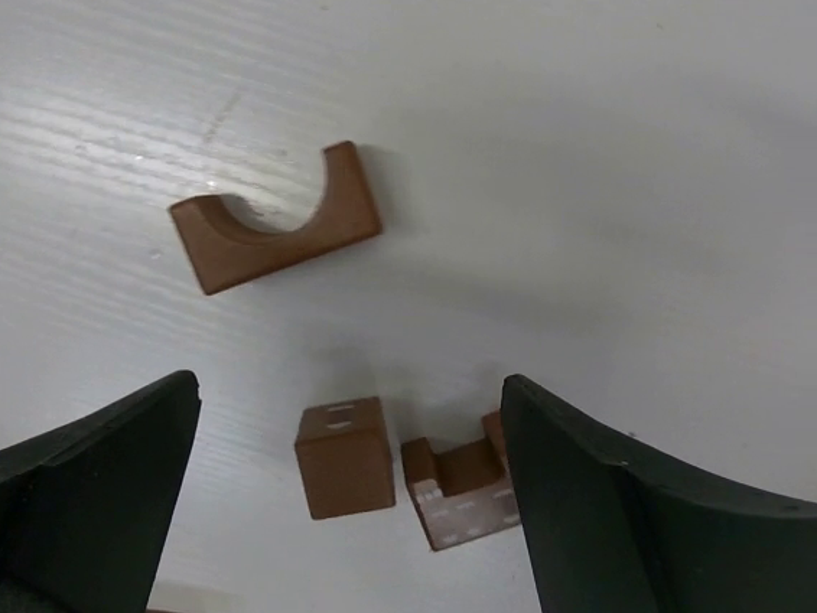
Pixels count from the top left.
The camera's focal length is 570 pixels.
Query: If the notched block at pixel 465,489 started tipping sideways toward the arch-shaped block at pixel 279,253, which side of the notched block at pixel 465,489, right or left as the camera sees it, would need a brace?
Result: left
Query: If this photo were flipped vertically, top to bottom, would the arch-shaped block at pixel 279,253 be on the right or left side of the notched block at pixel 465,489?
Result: left
